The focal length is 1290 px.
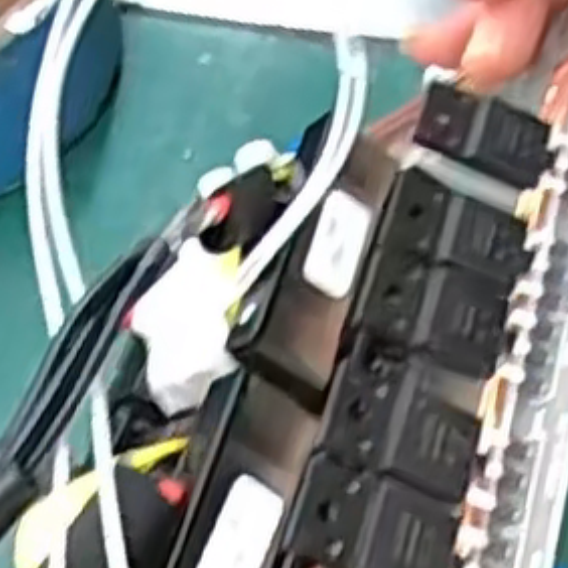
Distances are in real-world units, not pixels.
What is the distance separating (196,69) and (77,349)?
0.20 meters

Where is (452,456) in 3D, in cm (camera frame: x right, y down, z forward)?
(2.6, 2.6, 20.6)

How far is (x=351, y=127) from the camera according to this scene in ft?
0.73

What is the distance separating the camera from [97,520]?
0.20 meters

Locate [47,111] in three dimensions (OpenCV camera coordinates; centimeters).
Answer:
(-3.8, -2.7, 20.3)

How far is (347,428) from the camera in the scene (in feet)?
0.68

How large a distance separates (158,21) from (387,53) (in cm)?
7.1

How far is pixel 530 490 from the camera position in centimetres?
20.8

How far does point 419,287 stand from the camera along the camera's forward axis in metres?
0.22

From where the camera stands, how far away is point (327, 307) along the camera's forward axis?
0.24 metres

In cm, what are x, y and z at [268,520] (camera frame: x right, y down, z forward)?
(-0.3, 3.9, 22.1)

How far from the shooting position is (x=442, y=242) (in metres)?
0.23

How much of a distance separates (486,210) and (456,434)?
42 mm

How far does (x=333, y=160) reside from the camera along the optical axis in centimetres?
22.6

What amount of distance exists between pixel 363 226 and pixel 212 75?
0.488ft

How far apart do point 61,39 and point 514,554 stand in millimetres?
107

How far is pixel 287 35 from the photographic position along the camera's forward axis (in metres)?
0.39
